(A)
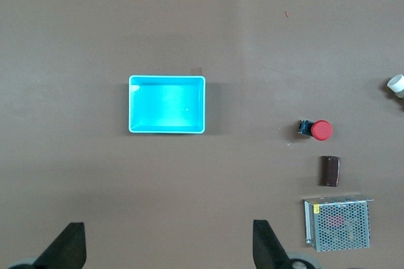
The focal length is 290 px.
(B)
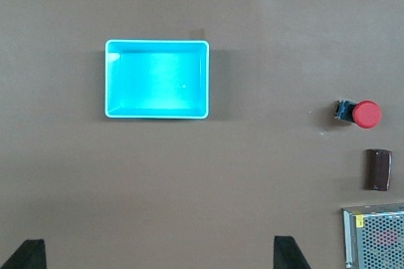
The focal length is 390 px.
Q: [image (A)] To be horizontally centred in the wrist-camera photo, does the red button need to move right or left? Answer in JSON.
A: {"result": "left"}
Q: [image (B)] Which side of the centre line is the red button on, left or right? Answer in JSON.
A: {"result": "right"}
